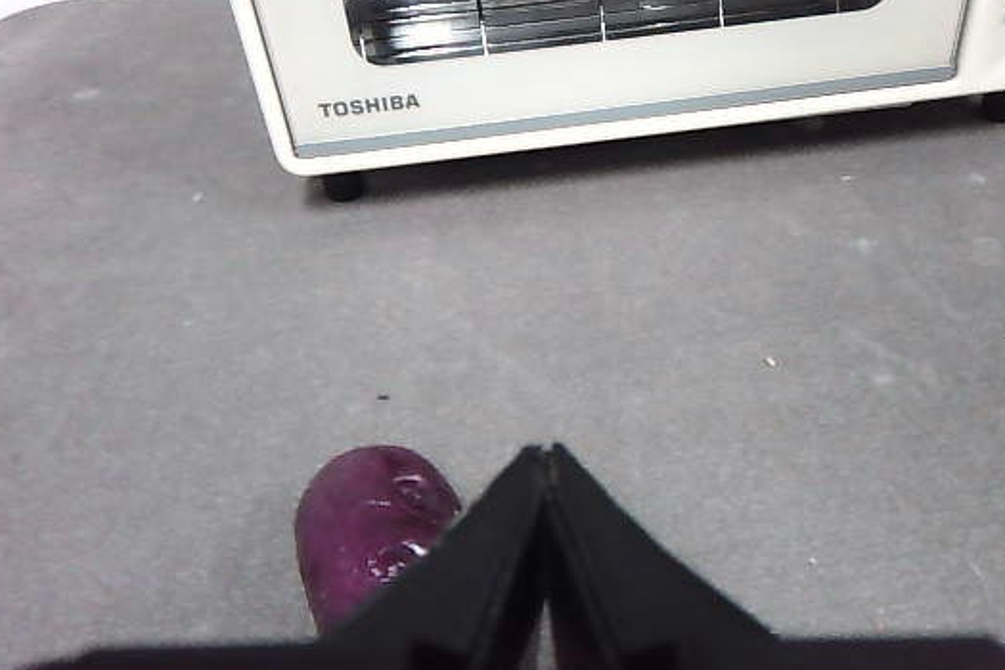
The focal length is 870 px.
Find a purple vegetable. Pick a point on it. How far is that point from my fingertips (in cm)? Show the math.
Where the fingertips would meet: pixel (549, 506), depth ≈ 12.3 cm
Purple vegetable: pixel (378, 506), depth ≈ 21.0 cm
Forward = object depth - fingertip depth = 21.0 - 12.3 = 8.7 cm
Right of the fingertips ≈ -4.1 cm
Down from the fingertips ≈ 2.1 cm
Straight-line distance = √(forward² + right² + down²) = √(8.7² + (-4.1)² + 2.1²) = 9.8 cm
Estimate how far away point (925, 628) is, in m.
0.22
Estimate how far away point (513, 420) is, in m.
0.29
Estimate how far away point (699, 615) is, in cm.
8.2
